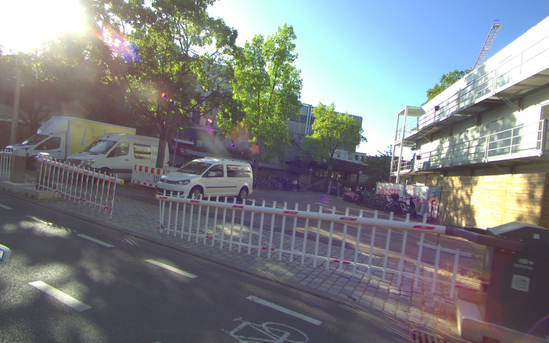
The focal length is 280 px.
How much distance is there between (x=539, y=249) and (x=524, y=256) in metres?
0.17

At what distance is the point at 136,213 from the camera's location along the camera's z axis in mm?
8339

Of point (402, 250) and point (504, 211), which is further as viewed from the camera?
point (504, 211)

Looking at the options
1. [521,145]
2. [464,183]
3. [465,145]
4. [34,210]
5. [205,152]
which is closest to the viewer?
[34,210]

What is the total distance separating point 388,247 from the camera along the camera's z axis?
24.6 feet

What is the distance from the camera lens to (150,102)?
15.1 m

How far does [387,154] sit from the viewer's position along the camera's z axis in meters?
35.9

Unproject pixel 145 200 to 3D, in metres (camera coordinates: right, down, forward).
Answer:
(-4.98, 0.77, 10.77)

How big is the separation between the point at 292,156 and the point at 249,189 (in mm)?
42100

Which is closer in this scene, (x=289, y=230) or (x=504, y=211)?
(x=289, y=230)

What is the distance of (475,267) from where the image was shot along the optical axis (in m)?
6.56

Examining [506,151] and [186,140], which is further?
[186,140]

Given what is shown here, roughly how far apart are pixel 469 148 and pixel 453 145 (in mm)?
1955

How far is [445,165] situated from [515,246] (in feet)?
47.2

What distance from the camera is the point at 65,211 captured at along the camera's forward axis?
25.0ft

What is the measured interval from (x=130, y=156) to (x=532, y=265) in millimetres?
15888

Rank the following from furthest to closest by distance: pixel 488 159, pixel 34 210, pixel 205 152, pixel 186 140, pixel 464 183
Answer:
pixel 186 140
pixel 205 152
pixel 464 183
pixel 488 159
pixel 34 210

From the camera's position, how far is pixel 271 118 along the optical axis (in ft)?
91.4

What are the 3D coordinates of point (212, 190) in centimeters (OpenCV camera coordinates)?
(-261, 44, 1172)

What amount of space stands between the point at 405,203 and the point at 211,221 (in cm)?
1199

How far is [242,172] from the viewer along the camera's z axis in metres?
13.4

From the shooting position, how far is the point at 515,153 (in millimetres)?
12002

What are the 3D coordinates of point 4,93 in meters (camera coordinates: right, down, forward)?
(-17.79, -5.40, 18.48)
